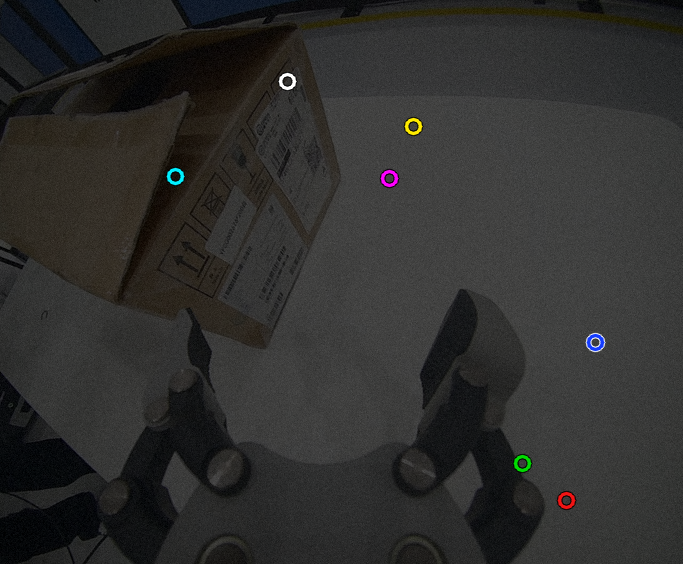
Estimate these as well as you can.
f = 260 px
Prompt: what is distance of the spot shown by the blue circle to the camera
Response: About 8.0 in

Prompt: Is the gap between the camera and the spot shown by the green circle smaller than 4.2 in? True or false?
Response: False

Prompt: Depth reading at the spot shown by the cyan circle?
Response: About 6.2 in

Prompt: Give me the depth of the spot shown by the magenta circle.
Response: About 12.3 in

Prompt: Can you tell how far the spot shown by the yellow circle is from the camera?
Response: About 13.2 in

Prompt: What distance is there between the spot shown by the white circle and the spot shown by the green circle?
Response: About 13.8 in

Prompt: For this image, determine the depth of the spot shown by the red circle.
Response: About 6.8 in

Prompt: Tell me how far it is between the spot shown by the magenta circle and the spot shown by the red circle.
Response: About 13.3 in

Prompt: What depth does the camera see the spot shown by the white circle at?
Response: About 7.7 in

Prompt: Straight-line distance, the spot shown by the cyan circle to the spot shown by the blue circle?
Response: About 13.5 in

